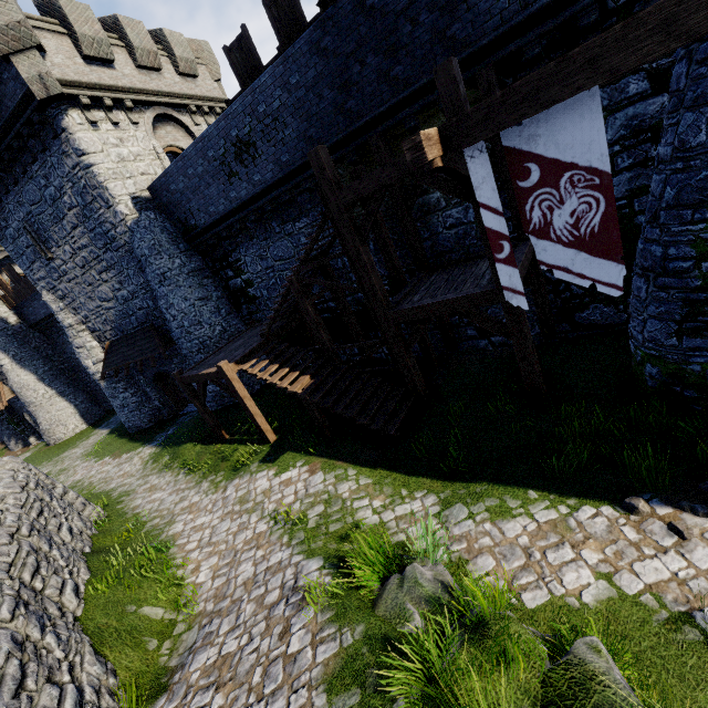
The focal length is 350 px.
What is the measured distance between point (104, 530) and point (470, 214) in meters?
14.6

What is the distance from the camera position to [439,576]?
5004 mm

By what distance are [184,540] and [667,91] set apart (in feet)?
49.4

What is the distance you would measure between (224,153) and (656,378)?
14.1 meters

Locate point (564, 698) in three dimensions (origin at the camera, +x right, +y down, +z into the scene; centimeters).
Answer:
(187, 306, 315)

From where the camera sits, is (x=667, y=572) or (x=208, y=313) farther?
(x=208, y=313)

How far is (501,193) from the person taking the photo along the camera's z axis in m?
9.52

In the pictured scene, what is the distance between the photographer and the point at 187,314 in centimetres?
1568

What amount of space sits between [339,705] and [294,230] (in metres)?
13.0

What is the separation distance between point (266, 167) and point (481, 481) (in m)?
11.6

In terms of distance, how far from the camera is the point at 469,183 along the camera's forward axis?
595cm

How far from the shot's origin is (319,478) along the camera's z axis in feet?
30.0

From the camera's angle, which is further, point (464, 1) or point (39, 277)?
point (39, 277)

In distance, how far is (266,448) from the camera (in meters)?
11.7

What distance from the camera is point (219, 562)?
8.09 m

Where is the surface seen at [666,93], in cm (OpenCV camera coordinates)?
(634, -529, 718)

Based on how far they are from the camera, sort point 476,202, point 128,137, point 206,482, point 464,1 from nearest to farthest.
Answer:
point 476,202, point 464,1, point 206,482, point 128,137

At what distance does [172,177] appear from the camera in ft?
47.4

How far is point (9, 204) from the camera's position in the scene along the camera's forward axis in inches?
658

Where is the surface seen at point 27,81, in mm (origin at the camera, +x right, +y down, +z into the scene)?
(-11420, -9527, 12367)

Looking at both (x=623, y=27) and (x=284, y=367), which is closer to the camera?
(x=623, y=27)

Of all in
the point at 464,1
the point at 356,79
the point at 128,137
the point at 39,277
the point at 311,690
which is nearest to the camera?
the point at 311,690

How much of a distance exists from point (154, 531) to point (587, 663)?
10.9 metres
